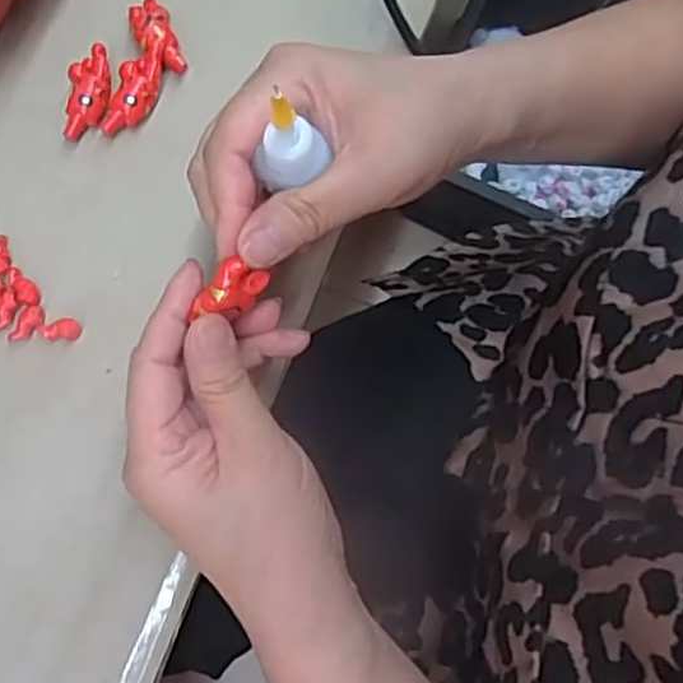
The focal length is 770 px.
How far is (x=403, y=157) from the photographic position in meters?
0.265

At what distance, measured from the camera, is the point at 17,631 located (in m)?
0.286

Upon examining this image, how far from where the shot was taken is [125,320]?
0.311m

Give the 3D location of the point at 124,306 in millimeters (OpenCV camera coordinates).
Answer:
(-93, -15, 312)

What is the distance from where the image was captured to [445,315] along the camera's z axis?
0.417 metres

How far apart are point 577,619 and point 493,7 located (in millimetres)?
1062

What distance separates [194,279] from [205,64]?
0.129 metres

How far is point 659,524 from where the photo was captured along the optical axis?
9.00 inches

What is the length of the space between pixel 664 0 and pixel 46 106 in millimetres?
268

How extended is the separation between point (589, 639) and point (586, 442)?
5.6cm

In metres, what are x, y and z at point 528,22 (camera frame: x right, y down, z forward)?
(0.254, -0.463, 1.155)

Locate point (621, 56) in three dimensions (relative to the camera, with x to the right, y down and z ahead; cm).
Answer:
(10.3, -11.1, 31.8)

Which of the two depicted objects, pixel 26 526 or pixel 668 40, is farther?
pixel 668 40

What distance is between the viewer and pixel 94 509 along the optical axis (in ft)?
0.978

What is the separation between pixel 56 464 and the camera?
0.299 m

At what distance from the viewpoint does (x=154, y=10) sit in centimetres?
33.0

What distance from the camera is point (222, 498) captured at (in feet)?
0.845

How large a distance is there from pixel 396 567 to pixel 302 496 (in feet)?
0.539

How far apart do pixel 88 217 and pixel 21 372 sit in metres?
0.073
